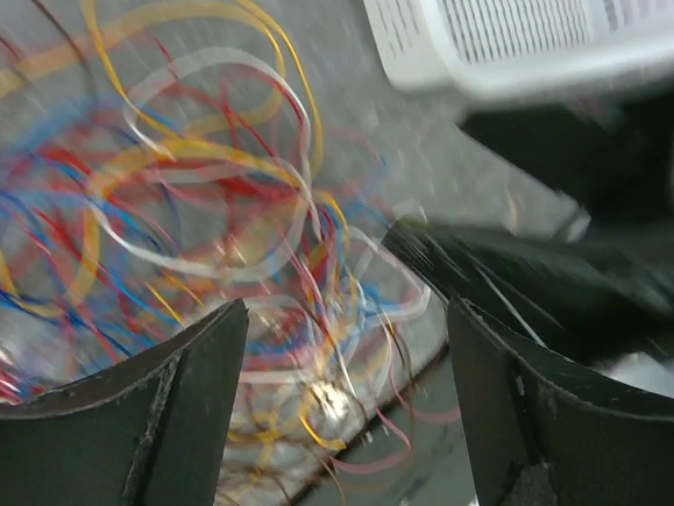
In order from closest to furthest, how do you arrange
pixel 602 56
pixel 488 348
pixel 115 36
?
pixel 488 348
pixel 115 36
pixel 602 56

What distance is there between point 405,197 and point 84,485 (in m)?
0.316

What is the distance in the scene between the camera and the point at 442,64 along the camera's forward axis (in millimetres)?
250

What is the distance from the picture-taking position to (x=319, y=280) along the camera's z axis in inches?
12.63

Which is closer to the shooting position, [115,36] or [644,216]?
[644,216]

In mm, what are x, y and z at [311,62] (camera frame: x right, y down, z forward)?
(-18, -137, 326)

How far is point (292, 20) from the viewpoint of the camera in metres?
0.321

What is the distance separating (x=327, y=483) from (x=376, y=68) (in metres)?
0.309

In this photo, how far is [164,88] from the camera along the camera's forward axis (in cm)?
28.3

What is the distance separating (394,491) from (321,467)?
0.065 meters

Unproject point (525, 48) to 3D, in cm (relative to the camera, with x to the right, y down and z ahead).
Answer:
(17.4, -19.0, 41.4)

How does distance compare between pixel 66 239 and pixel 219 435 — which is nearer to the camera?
pixel 219 435

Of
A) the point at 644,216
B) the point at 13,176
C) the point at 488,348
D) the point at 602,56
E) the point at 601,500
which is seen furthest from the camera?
the point at 602,56

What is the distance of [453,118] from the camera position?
14.97 inches

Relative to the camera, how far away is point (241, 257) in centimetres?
30.0

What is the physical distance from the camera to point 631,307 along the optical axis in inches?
4.97

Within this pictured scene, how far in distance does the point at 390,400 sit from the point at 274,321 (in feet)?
0.368

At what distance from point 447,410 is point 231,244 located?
0.710ft

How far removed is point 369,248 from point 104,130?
188mm

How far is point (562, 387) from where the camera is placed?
7.5 cm

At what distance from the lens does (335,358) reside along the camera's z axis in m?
0.323

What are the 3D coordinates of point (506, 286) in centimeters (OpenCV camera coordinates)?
(5.6, 1.1, 14.9)

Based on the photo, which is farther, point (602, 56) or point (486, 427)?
point (602, 56)
